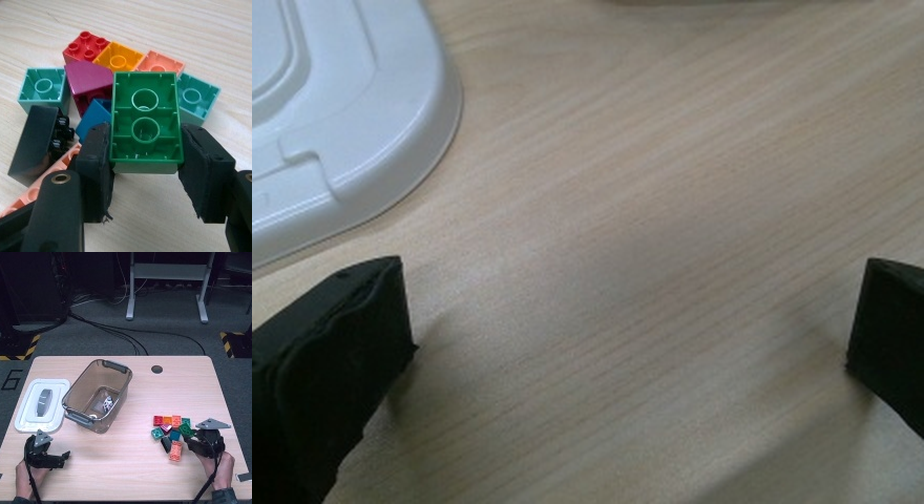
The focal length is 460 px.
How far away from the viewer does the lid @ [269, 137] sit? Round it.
4 in
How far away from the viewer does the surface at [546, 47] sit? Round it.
5 in
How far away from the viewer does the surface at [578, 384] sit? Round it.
4 in
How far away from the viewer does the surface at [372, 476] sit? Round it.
3 in
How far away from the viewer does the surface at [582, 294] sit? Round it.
4 in
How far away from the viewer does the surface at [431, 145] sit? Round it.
5 in
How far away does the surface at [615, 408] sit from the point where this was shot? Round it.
4 in
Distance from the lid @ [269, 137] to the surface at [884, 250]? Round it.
6 in
